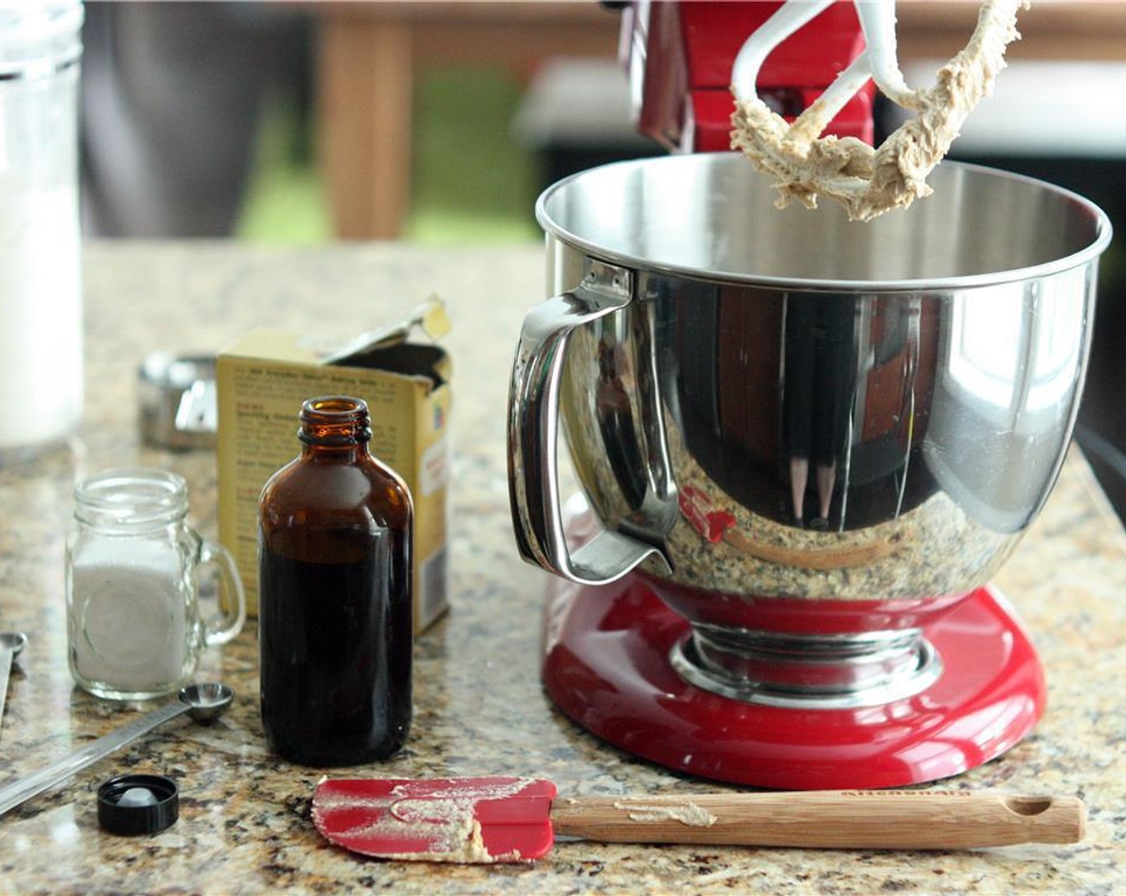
From where the picture was taken, the amber glass bottle located at (336, 596) is about 903 millimetres away.
Seen from the camera, the red silicone spatula lies at a depth of 877 millimetres.
The black bottle cap appears at a camera distance of 871 millimetres.
The picture puts the wooden spatula handle located at (827, 818) at a depth of 873 millimetres.
The camera sees the stainless steel mixing bowl at a depth of 865 millimetres.
The camera is separated from the glass mason jar located at (141, 586) by 962 millimetres.
The distance from the camera to the spot at (830, 609) is 911 millimetres.
